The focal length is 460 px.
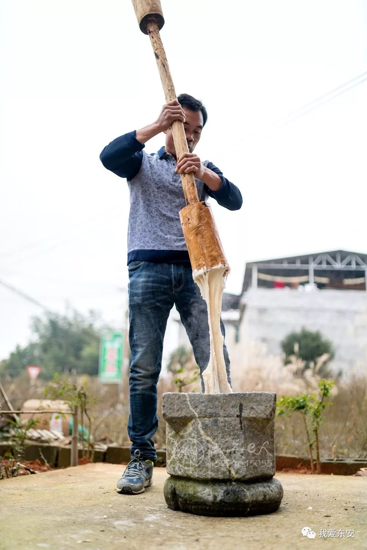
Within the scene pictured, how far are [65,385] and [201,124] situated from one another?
2.28 m

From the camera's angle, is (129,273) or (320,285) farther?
(320,285)

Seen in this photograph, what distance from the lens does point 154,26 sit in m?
2.56

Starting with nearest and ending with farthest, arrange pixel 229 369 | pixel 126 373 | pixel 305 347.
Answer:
1. pixel 229 369
2. pixel 126 373
3. pixel 305 347

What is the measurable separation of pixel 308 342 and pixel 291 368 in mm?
11533

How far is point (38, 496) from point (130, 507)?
0.55 metres

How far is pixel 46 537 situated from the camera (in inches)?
52.2

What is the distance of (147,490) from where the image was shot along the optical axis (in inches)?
86.8

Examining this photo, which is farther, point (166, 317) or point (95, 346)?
point (95, 346)

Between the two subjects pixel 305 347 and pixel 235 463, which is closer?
pixel 235 463

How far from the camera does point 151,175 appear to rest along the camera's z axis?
8.47 ft

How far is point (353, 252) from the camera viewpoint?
2427 centimetres

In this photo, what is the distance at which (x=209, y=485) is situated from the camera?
1.68 metres

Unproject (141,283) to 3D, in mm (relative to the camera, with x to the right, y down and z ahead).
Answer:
(-217, 46, 2385)

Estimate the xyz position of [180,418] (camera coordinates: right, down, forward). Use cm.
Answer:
(-1, 55, 177)

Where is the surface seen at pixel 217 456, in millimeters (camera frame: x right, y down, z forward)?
(125, 670, 1692)

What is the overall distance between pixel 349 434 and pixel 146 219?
3.22 meters

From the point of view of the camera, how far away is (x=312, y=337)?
727 inches

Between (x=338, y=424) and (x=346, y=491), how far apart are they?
9.66ft

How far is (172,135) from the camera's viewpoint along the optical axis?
252cm

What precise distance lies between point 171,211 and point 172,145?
1.42ft

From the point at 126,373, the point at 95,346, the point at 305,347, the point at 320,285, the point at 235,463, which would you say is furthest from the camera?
the point at 95,346

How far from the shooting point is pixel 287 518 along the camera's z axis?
1596 millimetres
